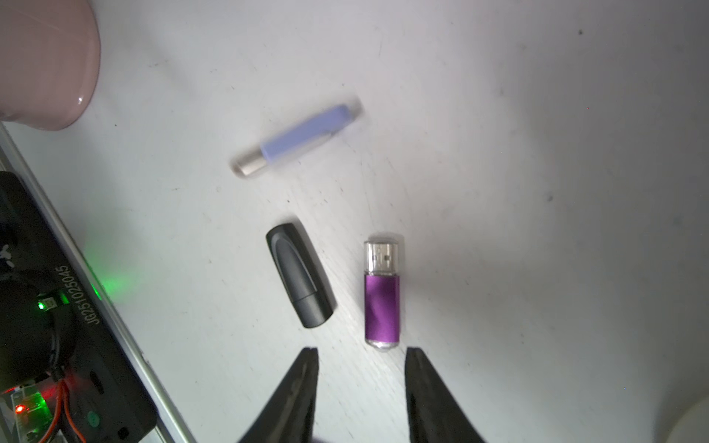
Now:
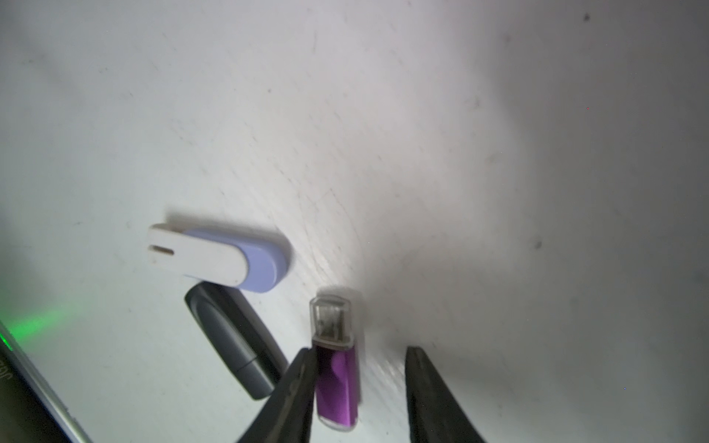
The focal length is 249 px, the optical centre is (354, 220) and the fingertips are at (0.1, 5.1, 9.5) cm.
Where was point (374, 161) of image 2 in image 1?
[422, 136]
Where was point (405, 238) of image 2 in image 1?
[444, 196]
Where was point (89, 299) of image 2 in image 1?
[176, 253]
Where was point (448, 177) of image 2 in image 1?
[479, 146]
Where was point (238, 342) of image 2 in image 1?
[301, 278]
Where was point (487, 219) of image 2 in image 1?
[509, 178]
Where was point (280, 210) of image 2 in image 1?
[345, 175]
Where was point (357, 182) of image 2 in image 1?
[408, 152]
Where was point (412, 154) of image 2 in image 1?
[451, 130]
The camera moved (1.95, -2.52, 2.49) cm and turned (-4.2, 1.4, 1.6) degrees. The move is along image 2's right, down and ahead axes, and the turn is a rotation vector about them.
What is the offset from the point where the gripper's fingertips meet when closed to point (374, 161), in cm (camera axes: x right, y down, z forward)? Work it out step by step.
Same point in image 1: (422, 136)
Lens distortion: small
With the camera's turn undone = (422, 136) rotated by (4.2, -1.4, -1.6) degrees = (415, 114)
Shift in y = 114 - 161 = -47 px
Pixels from centre = 114 - 220 = -106 px
Depth = (focal length * move down - pixels from centre * move ahead) / shift = (249 * (-2.52) - (-106) * 2.49) / (-47) = (-627.48 - (-263.94)) / (-47) = -363.54 / (-47) = 7.7 cm
Right of the camera = (x - centre x) * depth / focal length = (374 - 354) * 7.7 / 249 = 0.6 cm
Down from the camera = (y - centre y) * depth / focal length = (161 - 220) * 7.7 / 249 = -1.8 cm
From the fingertips = (right, down, depth) - fingertips = (0.6, -1.8, 7.7) - (0.1, 5.1, 9.5) = (0.5, -6.9, -1.8) cm
Would closing now pinch that exact spot? no
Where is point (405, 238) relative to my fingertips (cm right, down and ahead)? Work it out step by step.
Same point in image 1: (444, 196)
Lens distortion: small
With the camera's turn undone = (444, 196) rotated by (4.2, -1.4, -1.6) degrees = (437, 175)
Shift in y = 175 - 238 = -63 px
Pixels from centre = 175 - 220 = -45 px
Depth = (focal length * move down - pixels from centre * move ahead) / shift = (249 * (-2.52) - (-45) * 2.49) / (-63) = (-627.48 - (-112.05)) / (-63) = -515.43 / (-63) = 8.2 cm
Right of the camera = (x - centre x) * depth / focal length = (405 - 354) * 8.2 / 249 = 1.7 cm
Down from the camera = (y - centre y) * depth / focal length = (238 - 220) * 8.2 / 249 = 0.6 cm
From the fingertips = (right, down, depth) - fingertips = (1.7, 0.6, 8.2) - (0.1, 5.1, 9.5) = (1.6, -4.5, -1.3) cm
Would closing now pinch that exact spot? no
